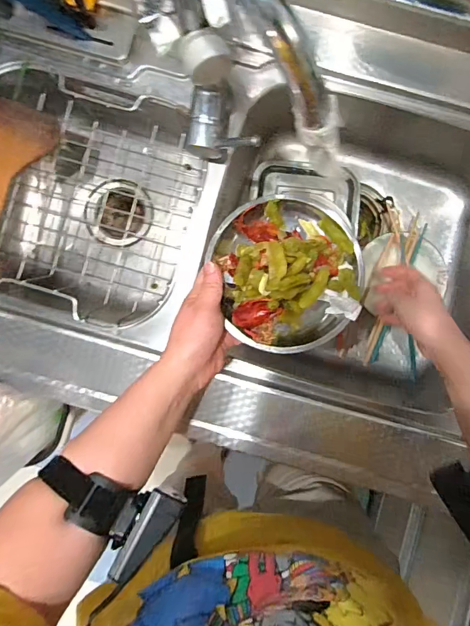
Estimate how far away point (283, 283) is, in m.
0.397
